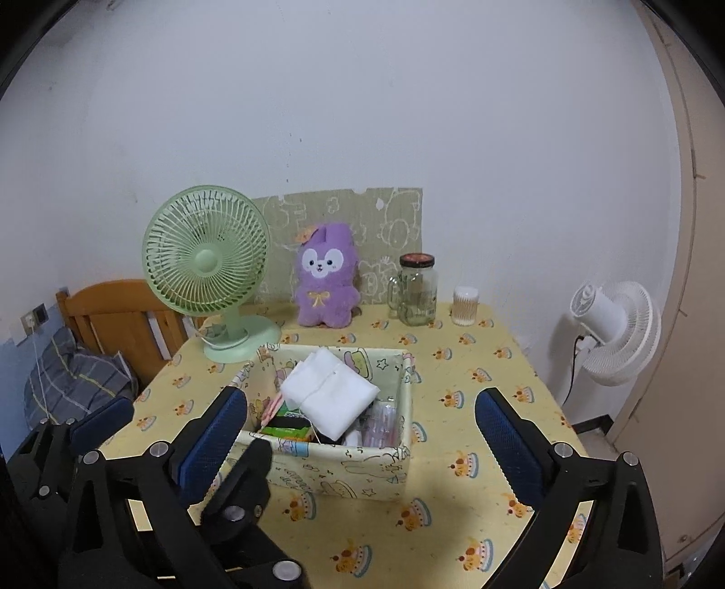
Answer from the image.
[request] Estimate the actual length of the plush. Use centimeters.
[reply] ~22.4cm.
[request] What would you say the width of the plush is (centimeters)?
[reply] ~12.4cm.
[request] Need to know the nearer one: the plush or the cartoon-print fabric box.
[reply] The cartoon-print fabric box.
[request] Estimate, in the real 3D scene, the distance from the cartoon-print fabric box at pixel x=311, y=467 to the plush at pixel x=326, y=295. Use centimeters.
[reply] ~39.0cm.
